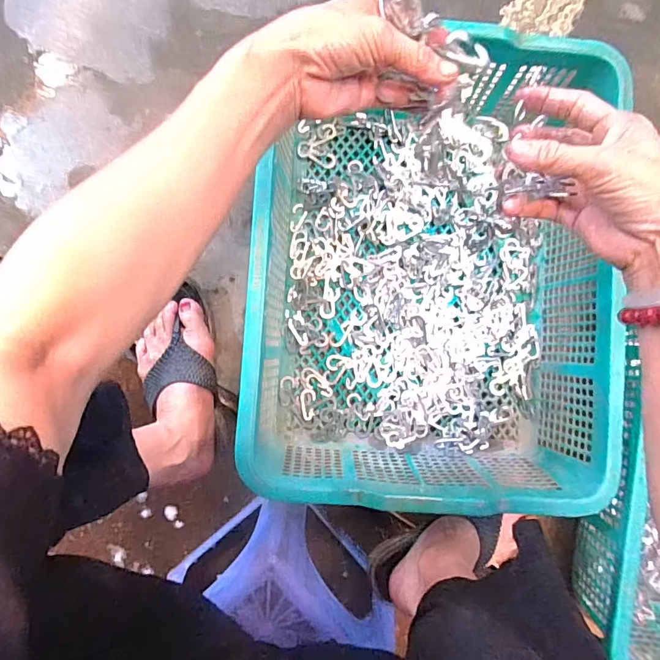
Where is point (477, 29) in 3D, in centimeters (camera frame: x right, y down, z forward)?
(15.0, -30.6, 43.4)

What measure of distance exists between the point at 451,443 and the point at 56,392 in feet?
1.463

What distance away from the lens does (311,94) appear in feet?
0.875

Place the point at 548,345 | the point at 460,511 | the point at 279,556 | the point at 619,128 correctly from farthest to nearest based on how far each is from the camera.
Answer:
the point at 548,345 > the point at 279,556 > the point at 460,511 > the point at 619,128

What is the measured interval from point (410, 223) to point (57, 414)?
44.1 cm

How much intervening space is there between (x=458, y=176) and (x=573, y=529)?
1.532 ft

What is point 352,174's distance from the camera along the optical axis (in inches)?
21.16

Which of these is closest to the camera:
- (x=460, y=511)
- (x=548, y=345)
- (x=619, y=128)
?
(x=619, y=128)

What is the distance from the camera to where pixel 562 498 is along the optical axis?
0.422 metres

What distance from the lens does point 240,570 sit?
49.3 cm

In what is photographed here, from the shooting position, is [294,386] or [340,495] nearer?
[340,495]

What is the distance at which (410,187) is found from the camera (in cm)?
53.1

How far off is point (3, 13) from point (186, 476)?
643 mm

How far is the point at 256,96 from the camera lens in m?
0.248

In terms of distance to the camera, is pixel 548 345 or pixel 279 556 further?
pixel 548 345

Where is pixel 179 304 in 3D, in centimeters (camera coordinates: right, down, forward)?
(-17.9, -3.0, 50.9)

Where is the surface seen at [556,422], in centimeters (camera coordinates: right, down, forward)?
(26.5, 10.8, 50.0)

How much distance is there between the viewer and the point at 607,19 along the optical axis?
0.581 meters

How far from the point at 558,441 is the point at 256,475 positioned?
1.129ft

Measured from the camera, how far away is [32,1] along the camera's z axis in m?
0.560

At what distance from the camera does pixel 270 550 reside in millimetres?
484

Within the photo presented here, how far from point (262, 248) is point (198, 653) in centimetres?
35.3

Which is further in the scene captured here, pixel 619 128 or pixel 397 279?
pixel 397 279
